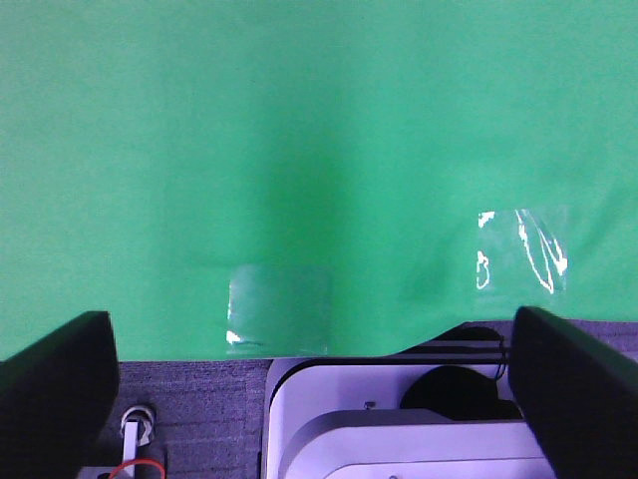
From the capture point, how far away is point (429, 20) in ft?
0.984

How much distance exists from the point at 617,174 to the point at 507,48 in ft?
0.360

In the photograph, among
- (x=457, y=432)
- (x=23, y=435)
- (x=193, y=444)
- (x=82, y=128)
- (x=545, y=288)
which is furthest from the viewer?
(x=193, y=444)

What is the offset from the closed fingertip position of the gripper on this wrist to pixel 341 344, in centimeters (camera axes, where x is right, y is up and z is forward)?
(1.5, -4.7, 18.6)

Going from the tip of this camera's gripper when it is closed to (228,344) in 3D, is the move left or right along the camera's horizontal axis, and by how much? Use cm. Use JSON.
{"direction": "left", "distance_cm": 5.3}

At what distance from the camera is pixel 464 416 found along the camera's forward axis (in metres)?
0.542

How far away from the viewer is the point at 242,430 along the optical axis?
1.157 m

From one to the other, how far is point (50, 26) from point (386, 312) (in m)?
0.254

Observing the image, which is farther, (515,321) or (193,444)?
(193,444)

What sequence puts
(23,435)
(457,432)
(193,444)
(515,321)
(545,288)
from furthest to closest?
1. (193,444)
2. (457,432)
3. (545,288)
4. (515,321)
5. (23,435)

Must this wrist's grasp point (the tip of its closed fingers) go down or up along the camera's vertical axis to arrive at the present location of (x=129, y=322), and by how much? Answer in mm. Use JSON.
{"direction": "down", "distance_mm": 30}

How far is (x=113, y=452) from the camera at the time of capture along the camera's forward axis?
1125 mm

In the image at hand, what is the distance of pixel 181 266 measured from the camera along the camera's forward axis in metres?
0.291

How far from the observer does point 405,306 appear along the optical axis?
310 mm

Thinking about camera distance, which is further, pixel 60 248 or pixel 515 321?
pixel 60 248

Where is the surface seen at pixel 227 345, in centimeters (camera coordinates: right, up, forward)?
(-5.4, -7.7, 29.7)

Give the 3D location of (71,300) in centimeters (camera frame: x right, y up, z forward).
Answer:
(-14.0, -4.7, 28.3)

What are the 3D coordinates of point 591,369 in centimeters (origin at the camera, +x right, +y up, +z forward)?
(5.0, -2.8, 9.1)

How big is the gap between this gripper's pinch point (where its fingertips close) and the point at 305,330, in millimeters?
186

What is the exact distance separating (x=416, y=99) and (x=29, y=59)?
0.725ft

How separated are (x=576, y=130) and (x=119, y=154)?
11.08 inches

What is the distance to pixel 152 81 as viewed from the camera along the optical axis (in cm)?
28.2

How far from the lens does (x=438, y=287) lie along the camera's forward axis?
313 mm

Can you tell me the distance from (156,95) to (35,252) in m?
0.112

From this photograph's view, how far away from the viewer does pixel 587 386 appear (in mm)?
93

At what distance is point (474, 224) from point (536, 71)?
0.103 meters

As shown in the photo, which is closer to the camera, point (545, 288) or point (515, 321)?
point (515, 321)
